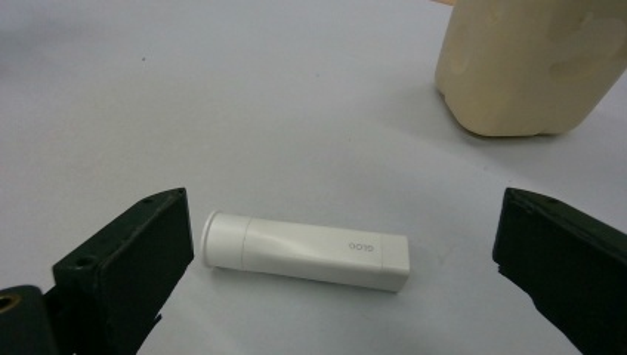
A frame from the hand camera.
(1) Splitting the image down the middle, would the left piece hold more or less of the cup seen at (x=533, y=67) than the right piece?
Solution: less
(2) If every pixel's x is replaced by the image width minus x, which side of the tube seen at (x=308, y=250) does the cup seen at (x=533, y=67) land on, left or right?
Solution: left
